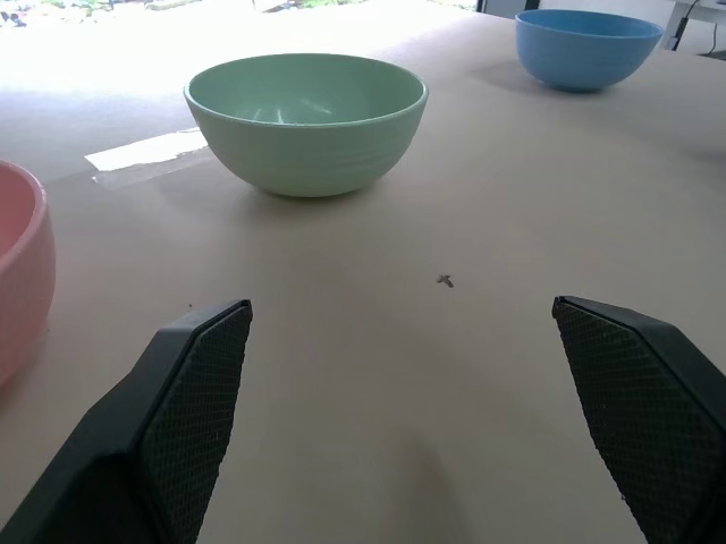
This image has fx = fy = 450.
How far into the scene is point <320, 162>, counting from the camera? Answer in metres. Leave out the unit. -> 0.218
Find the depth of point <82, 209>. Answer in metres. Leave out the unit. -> 0.246
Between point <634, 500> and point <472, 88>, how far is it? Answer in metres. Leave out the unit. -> 0.425
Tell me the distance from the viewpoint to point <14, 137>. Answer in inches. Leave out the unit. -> 12.6
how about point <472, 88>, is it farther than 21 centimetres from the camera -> yes
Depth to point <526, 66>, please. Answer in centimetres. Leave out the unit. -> 42.7
